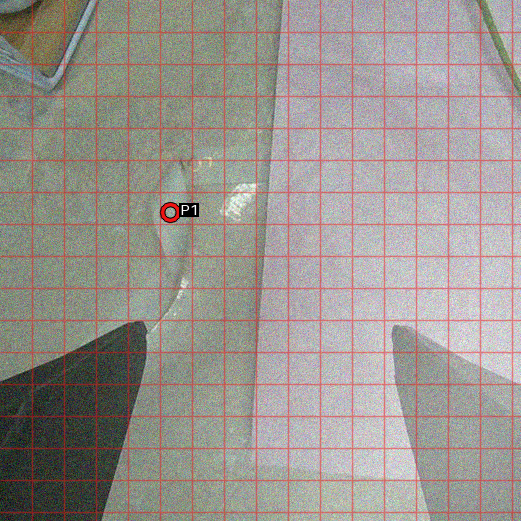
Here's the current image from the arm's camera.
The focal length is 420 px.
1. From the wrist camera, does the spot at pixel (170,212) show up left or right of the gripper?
Left.
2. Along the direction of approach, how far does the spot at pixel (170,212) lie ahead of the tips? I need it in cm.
Roughly 11.9 cm.
